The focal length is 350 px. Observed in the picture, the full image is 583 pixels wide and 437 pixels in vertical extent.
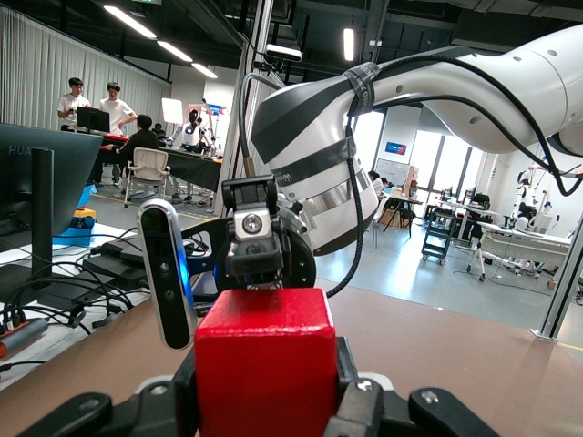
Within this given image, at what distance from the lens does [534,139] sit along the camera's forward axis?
0.392 meters

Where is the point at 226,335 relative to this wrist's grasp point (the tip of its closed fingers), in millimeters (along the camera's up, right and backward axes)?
(23, -13, 42)

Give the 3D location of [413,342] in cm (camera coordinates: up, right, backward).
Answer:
(-32.5, 32.1, -94.9)

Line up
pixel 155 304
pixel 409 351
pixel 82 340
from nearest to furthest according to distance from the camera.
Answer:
pixel 155 304 → pixel 82 340 → pixel 409 351

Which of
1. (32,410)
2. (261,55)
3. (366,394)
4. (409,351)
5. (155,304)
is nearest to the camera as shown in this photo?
(366,394)

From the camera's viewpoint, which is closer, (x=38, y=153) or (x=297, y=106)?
(x=297, y=106)

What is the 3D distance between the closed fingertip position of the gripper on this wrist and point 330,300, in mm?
980

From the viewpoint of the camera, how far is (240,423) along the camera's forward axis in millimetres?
125

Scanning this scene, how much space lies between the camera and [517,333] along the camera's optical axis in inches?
45.65

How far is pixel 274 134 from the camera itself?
0.367m

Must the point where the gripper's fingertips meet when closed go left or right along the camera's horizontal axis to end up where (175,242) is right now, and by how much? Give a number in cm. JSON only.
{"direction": "left", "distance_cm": 7.5}

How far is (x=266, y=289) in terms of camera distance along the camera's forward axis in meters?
0.160

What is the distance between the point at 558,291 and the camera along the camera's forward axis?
3.785 feet

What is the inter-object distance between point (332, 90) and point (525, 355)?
40.94 inches

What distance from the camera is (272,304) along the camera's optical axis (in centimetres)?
14.5

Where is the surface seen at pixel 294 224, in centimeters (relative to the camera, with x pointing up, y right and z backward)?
(-0.2, 0.0, -32.4)

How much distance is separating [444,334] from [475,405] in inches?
12.96

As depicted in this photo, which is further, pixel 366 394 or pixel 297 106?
pixel 297 106

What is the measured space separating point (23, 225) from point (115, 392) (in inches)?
22.17

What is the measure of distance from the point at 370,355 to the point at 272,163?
63.4cm

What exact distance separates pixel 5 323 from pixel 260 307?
733mm

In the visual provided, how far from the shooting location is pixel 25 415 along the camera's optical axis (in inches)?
19.61

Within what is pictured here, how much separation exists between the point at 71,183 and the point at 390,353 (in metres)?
0.978

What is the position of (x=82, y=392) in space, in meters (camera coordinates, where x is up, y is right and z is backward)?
(-0.272, -0.338, -0.558)

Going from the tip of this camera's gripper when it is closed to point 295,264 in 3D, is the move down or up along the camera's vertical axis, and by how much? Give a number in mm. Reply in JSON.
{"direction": "up", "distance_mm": 29}

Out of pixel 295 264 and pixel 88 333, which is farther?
pixel 88 333

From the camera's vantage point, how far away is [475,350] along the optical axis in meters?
0.974
